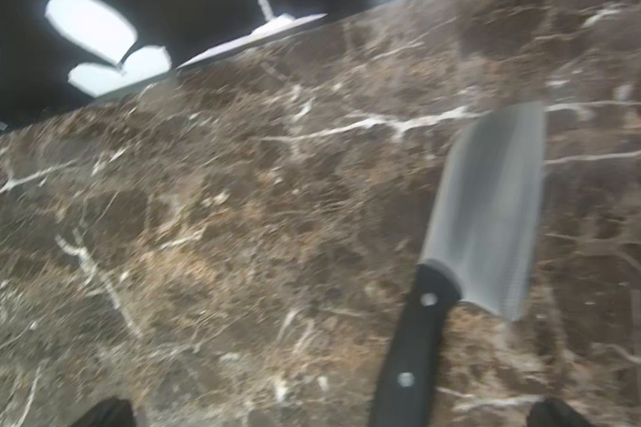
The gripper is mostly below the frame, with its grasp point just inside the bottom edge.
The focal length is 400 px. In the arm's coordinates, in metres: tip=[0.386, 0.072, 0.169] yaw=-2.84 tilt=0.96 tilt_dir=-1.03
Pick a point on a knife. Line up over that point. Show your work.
Knife: pixel (457, 292)
Where the gripper would land: (410, 407)
Error right in the picture: about 0.031 m
Error up in the picture: about 0.057 m
Picture right, in the arm's axes = (cos(yaw), sin(yaw)) = (cos(-2.84), sin(-2.84)) = (-0.955, -0.297)
Picture up, in the arm's axes = (-sin(yaw), cos(yaw)) = (0.297, -0.955)
Move = error right * picture right + error up * picture up = 0.031 * (-0.955, -0.297) + 0.057 * (0.297, -0.955) = (-0.013, -0.064) m
Goal = tip + move = (0.386, 0.072) + (-0.013, -0.064) = (0.373, 0.008) m
Distance to move = sqrt((-0.013)^2 + (-0.064)^2) = 0.065 m
Lined up already (within 0.02 m)? 0.065 >= 0.02, so no
